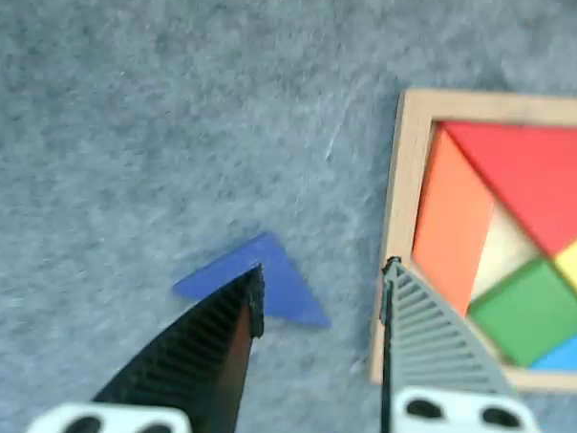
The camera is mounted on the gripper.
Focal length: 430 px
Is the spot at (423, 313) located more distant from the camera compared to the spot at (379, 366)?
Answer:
No.
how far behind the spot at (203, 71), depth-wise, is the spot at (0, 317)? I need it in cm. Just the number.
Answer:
3.1
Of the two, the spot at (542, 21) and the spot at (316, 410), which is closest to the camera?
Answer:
spot at (542, 21)
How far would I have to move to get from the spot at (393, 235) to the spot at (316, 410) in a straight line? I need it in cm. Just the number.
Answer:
9.2
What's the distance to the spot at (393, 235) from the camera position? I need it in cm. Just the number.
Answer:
16.3
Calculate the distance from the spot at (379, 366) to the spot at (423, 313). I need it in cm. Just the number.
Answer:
8.8
